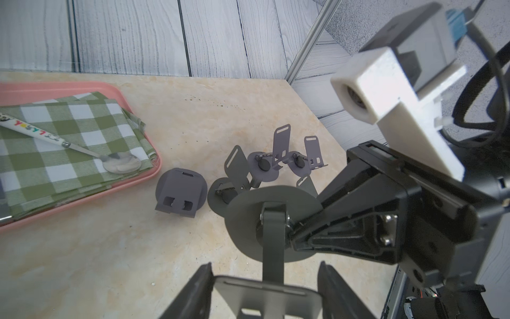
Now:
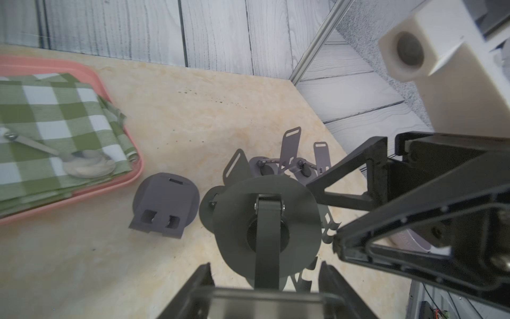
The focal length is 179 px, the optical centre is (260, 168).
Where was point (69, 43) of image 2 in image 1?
[94, 66]
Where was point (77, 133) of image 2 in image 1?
[110, 139]
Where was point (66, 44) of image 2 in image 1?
[92, 67]
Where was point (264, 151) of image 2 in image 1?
[261, 147]
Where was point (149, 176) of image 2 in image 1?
[166, 171]
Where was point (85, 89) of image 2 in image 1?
[112, 104]
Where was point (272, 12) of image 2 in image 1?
[264, 21]
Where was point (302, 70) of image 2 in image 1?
[296, 69]
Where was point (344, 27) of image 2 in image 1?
[333, 28]
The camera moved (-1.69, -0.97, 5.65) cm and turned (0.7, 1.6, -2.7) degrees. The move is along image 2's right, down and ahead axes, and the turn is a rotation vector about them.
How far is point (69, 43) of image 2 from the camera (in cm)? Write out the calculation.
In image 1: (94, 66)
Lens distortion: small, but non-square pixels can throw off triangulation
Estimated depth ≈ 30.2 cm
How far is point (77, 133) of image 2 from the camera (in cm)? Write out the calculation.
In image 1: (110, 139)
Lens distortion: small
Corrected for the turn = (110, 139) rotated by (-0.7, -1.6, 2.7) degrees = (103, 133)
Parallax in x = 103 - 77 = 26 px
Pixels from centre = 103 - 260 = -157 px
Depth = (focal length × move right - pixels from centre × move ahead) / parallax = (179 × (-1.69) - (-157) × 5.65) / 26 = (-302.51 - (-887.05)) / 26 = 584.54 / 26 = 22.5 cm
